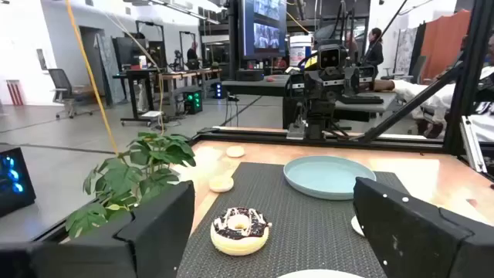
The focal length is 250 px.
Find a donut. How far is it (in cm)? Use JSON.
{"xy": [241, 227], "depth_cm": 35.3}
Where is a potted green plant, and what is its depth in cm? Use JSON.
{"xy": [133, 177], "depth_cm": 35.9}
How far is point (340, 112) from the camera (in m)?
1.07
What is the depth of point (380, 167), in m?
0.60
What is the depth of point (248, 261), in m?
0.33
